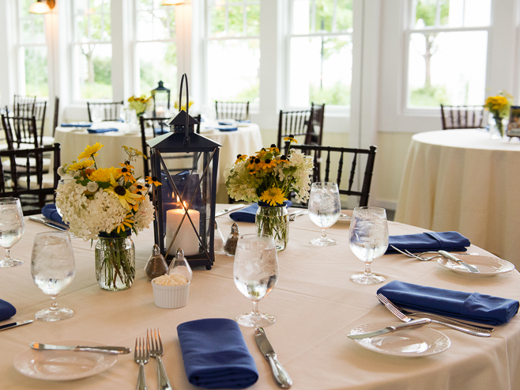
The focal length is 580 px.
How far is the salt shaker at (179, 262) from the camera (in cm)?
131.4
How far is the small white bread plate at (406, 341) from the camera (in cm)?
107.6
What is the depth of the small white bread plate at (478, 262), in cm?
151.7
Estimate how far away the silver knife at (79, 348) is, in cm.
103.9
